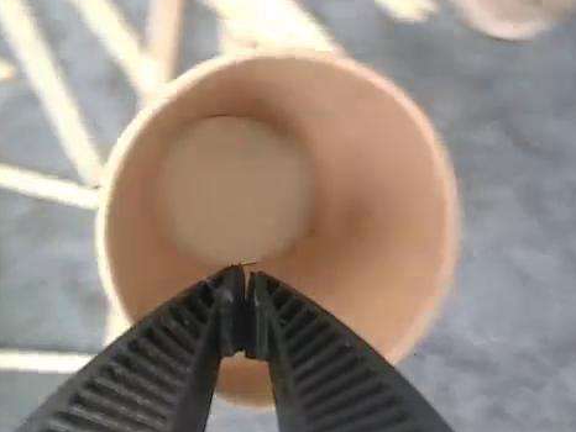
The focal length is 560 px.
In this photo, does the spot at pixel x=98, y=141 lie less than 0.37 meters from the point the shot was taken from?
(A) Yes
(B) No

(A)

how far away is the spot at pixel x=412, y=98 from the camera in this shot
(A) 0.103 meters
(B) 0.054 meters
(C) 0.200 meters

(C)

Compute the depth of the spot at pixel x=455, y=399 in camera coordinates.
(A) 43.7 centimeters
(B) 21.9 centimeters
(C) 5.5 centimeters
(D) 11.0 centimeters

(B)

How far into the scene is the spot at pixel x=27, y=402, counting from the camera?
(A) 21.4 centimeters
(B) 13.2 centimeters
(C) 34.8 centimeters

(A)

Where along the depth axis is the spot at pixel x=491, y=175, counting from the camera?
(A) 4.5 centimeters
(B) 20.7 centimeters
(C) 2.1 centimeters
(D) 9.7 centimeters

(B)

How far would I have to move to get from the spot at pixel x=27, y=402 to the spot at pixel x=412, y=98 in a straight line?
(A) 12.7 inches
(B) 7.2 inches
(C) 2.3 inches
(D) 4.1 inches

(B)

